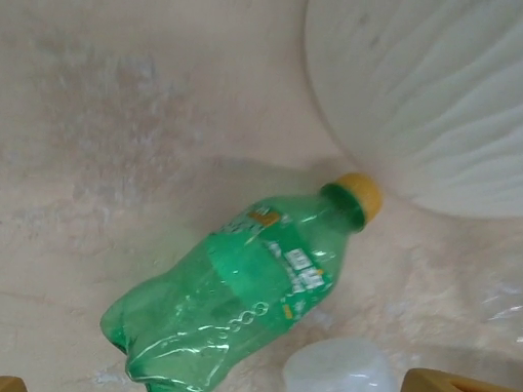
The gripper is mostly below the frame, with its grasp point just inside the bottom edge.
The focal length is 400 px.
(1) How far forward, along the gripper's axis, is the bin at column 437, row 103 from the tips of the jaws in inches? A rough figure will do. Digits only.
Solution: 4
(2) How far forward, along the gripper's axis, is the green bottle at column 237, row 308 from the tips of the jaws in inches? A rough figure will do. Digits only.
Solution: 3
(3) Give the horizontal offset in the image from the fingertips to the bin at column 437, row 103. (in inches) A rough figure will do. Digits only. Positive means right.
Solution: 3
